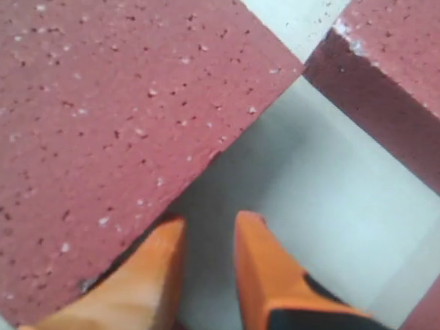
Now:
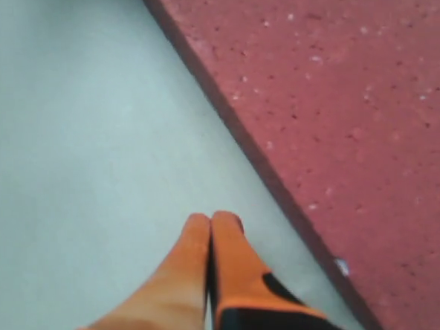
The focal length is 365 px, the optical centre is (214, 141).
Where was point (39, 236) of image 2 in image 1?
out of view
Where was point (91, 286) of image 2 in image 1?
out of view
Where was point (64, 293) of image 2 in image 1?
out of view
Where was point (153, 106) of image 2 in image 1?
out of view
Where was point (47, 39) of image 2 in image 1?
out of view
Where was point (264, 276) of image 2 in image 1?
on the gripper
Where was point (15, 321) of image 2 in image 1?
out of view
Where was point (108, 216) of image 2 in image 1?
out of view
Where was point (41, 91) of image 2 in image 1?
out of view
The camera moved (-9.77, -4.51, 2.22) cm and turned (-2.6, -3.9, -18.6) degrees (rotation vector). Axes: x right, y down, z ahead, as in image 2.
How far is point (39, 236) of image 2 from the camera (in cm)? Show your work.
Same point in image 1: out of view, so can't triangulate
Estimated depth ≈ 15.7 cm
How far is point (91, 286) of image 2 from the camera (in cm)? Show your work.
Same point in image 1: out of view, so can't triangulate
Estimated depth ≈ 15.4 cm
